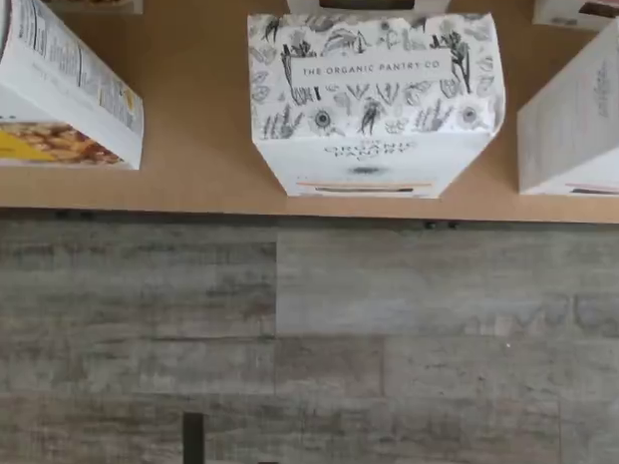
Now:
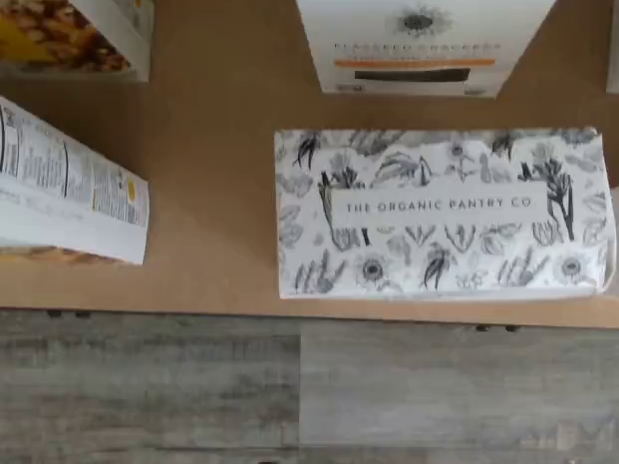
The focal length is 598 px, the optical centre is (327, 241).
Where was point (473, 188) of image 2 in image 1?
[397, 54]
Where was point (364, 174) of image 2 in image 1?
[316, 45]
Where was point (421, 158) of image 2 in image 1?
[358, 32]
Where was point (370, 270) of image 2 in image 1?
[321, 119]
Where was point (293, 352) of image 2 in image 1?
[270, 257]
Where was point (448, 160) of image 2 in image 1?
[378, 33]
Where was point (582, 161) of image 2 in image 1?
[476, 32]
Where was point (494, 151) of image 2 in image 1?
[413, 26]
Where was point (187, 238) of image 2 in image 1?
[177, 148]
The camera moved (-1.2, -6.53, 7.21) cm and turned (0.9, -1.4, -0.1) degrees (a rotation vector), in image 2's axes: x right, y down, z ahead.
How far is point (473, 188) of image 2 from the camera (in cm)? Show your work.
Same point in image 1: (397, 54)
Lens distortion: small
Without the rotation = (397, 54) rotated by (-0.9, 1.4, 0.1) degrees = (412, 64)
Disparity in y = 64 − 188 = -124 px
Pixels from centre = 64 − 241 = -177 px
Depth = (focal length × move down − pixels from centre × move ahead) ÷ disparity = (598 × (-6.53) − (-177) × 7.21) ÷ (-124) = (-3904.94 − (-1276.17)) ÷ (-124) = -2628.77 ÷ (-124) = 21.2 cm
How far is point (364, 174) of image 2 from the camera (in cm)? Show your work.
Same point in image 1: (316, 45)
Lens distortion: small
Without the rotation = (316, 45) rotated by (-0.9, 1.4, 0.1) degrees = (331, 55)
Disparity in y = 55 − 174 = -119 px
Pixels from centre = 55 − 241 = -186 px
Depth = (focal length × move down − pixels from centre × move ahead) ÷ disparity = (598 × (-6.53) − (-186) × 7.21) ÷ (-119) = (-3904.94 − (-1341.06)) ÷ (-119) = -2563.88 ÷ (-119) = 21.5 cm
